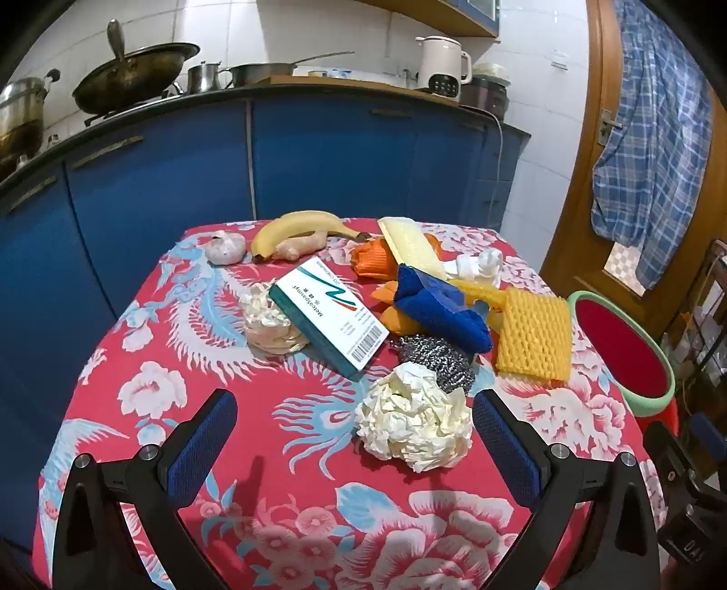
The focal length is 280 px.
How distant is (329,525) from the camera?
0.415 ft

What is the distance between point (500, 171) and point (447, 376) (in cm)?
122.4

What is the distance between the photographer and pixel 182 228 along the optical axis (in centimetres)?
47.3

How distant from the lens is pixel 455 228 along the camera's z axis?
0.46 m

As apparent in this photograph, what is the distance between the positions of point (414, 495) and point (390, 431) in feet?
0.18

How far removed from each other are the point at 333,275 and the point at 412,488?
0.17 metres

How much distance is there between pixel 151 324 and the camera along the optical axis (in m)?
0.24

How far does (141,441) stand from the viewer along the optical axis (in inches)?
5.72

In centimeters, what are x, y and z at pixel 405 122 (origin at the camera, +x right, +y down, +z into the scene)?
(13.2, -51.0, 63.1)

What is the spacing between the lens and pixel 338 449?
0.17 m

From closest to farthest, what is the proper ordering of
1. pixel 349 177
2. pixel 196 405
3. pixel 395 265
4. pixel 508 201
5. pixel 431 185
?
pixel 196 405 < pixel 395 265 < pixel 349 177 < pixel 431 185 < pixel 508 201

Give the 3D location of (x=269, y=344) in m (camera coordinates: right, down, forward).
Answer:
(-0.069, 0.027, 0.213)

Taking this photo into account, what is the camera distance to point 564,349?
8.13 inches

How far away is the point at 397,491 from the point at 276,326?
0.447 ft

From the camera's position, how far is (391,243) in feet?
0.94

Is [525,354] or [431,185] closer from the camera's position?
[525,354]

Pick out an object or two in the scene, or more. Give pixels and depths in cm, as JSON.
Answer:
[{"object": "blue cloth", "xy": [441, 311], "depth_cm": 20.0}, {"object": "banana", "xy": [300, 227], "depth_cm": 37.6}, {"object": "pale sponge", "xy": [411, 245], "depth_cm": 28.8}, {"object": "red flowered tablecloth", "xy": [291, 522], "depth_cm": 12.6}, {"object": "steel scourer", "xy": [436, 361], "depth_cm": 18.5}, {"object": "crumpled white paper ball", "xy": [414, 420], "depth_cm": 14.2}]

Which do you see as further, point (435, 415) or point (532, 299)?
point (532, 299)
